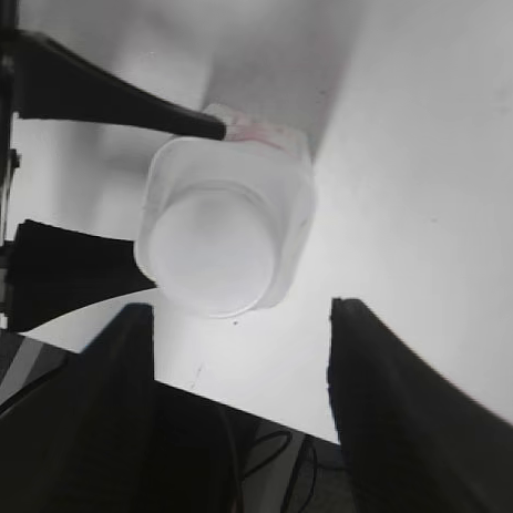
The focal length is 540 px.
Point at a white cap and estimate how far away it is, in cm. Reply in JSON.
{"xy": [212, 247], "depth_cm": 15.1}
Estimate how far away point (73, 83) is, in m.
0.17
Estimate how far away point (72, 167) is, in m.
0.29
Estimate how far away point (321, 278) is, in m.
0.29
